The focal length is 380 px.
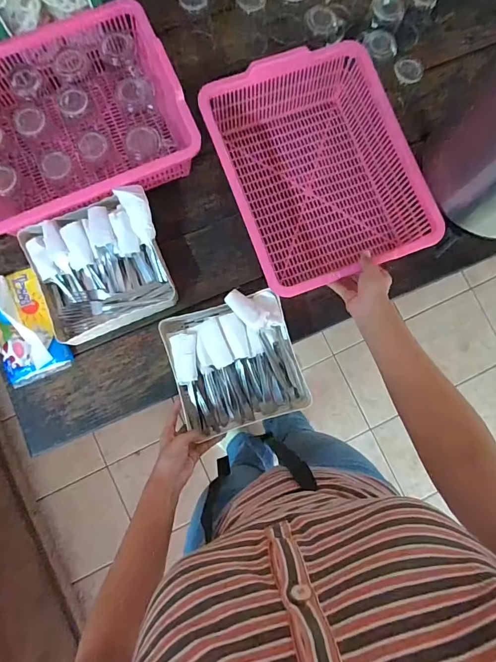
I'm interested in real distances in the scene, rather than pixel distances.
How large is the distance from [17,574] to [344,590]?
44.53 inches

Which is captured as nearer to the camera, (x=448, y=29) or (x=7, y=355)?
(x=7, y=355)

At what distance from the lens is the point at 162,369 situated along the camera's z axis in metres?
0.690

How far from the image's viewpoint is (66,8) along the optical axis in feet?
2.122

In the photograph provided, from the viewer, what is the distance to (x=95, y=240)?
64.9 centimetres

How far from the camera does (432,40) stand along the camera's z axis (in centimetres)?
80.9

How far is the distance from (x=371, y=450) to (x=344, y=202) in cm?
98.5

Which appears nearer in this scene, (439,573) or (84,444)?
(439,573)

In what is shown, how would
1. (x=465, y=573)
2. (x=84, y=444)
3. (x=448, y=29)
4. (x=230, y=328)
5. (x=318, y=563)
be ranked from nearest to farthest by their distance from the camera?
(x=465, y=573) → (x=318, y=563) → (x=230, y=328) → (x=448, y=29) → (x=84, y=444)

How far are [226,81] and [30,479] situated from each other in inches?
48.26

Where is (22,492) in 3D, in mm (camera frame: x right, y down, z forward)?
(-688, 491, 1169)

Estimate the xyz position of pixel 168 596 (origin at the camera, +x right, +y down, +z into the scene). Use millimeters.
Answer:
(-51, 170, 245)

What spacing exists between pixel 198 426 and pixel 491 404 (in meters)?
1.237

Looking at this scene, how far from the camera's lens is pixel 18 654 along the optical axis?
3.010 feet

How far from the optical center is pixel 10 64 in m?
0.654

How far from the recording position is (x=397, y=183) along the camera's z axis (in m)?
0.683

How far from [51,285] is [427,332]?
4.128 feet

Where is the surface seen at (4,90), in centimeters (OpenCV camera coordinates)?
(-41.4, -40.9, 65.0)

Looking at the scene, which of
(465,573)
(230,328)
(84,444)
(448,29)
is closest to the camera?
(465,573)

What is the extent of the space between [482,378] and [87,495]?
1460 mm

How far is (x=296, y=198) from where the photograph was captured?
734mm

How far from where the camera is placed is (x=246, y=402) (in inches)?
26.09

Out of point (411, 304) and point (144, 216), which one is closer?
point (144, 216)
